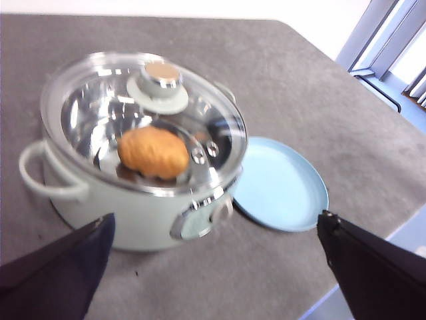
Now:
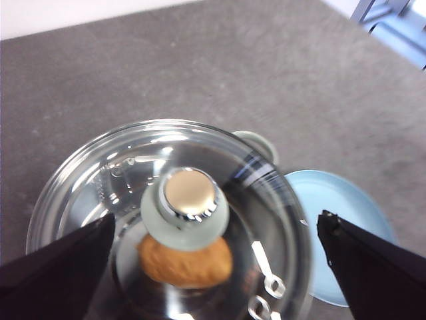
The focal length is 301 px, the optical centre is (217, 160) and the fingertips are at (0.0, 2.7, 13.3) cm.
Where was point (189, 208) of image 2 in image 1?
[160, 79]
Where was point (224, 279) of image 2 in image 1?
[181, 169]
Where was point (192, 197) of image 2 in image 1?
[164, 75]
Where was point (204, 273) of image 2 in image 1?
[165, 156]
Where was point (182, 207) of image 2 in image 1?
[156, 76]
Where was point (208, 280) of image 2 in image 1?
[168, 164]
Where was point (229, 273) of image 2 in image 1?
[185, 165]
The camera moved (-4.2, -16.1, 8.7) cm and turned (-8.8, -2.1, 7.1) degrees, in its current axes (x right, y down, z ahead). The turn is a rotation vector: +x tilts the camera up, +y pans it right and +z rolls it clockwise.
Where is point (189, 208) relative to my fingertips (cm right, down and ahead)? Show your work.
Match in image 1: (160, 79)
Lens distortion: small
Corrected for the turn = (160, 79) rotated by (8.8, 2.1, -7.1) degrees = (156, 35)
Parallax in y = 35 - 208 = -173 px
Pixels from centre = 35 - 160 = -125 px
Depth = (focal length × move down - pixels from centre × move ahead) / parallax = (301 × (-16.1) - (-125) × 8.7) / (-173) = (-4846.1 - (-1087.5)) / (-173) = -3758.6 / (-173) = 21.7 cm
Right of the camera = (x - centre x) × depth / focal length = (189 - 217) × 21.7 / 301 = -2.0 cm
Down from the camera = (y - centre y) × depth / focal length = (208 - 160) × 21.7 / 301 = 3.5 cm
Offset = (right, down, depth) - fingertips = (-2.0, 3.5, 21.7) - (0.0, 2.7, 13.3) = (-2.0, 0.8, 8.4) cm
Between the fingers? no
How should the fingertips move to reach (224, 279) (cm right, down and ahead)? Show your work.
Match in image 1: (181, 169)
Lens distortion: small
Corrected for the turn = (181, 169) rotated by (8.8, 2.1, -7.1) degrees = (190, 126)
Parallax in y = 126 - 279 = -153 px
Pixels from centre = 126 - 160 = -34 px
Depth = (focal length × move down - pixels from centre × move ahead) / parallax = (301 × (-16.1) - (-34) × 8.7) / (-153) = (-4846.1 - (-295.8)) / (-153) = -4550.3 / (-153) = 29.7 cm
Right of the camera = (x - centre x) × depth / focal length = (224 - 217) × 29.7 / 301 = 0.7 cm
Down from the camera = (y - centre y) × depth / focal length = (279 - 160) × 29.7 / 301 = 11.7 cm
Offset = (right, down, depth) - fingertips = (0.7, 11.7, 29.7) - (0.0, 2.7, 13.3) = (0.7, 9.0, 16.4) cm
Between the fingers? no
